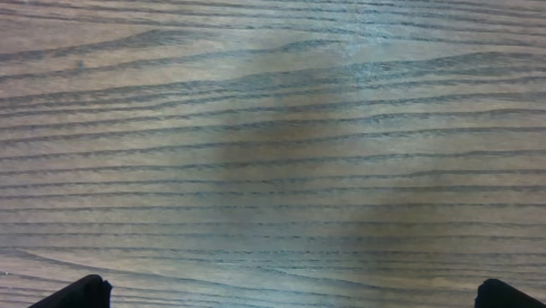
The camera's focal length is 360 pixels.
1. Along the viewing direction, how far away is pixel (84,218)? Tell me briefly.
0.200m, roughly.
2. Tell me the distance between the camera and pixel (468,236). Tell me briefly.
0.181m or so.
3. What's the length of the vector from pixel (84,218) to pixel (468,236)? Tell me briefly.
~0.204m
